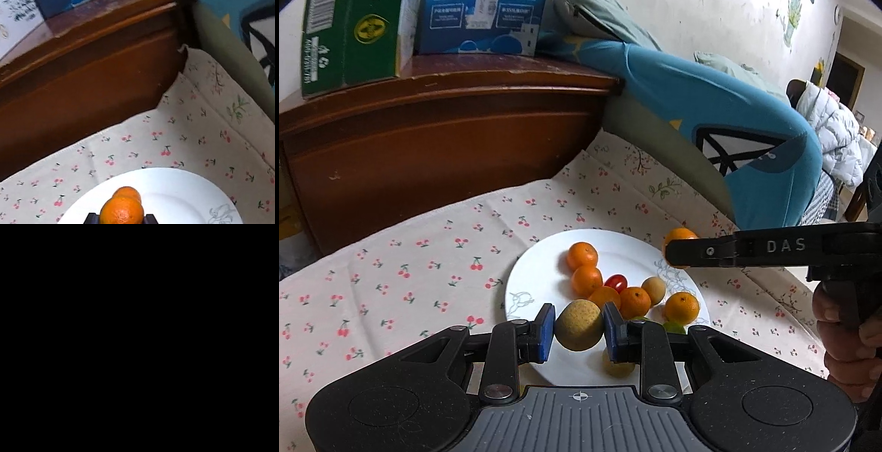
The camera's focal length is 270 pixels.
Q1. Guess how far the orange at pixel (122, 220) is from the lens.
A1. 133 mm

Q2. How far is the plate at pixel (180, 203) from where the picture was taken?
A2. 258 mm

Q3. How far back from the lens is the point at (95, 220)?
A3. 124 mm

